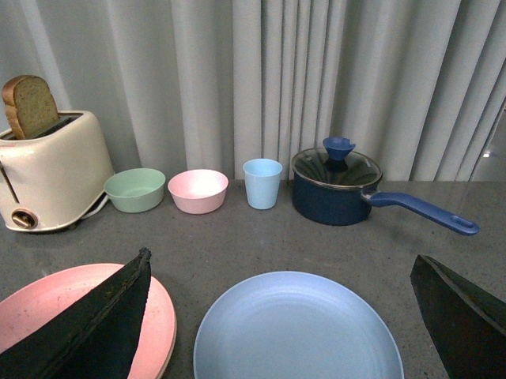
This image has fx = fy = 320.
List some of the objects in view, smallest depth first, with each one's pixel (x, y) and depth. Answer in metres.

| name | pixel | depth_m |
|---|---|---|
| pink plate | [31, 307] | 0.388 |
| light blue plate | [279, 324] | 0.389 |
| cream toaster | [51, 179] | 0.498 |
| dark blue saucepan | [334, 184] | 0.532 |
| bread slice | [30, 106] | 0.533 |
| light blue cup | [267, 174] | 0.639 |
| white curtain | [173, 87] | 0.644 |
| pink bowl | [201, 191] | 0.658 |
| green bowl | [135, 190] | 0.660 |

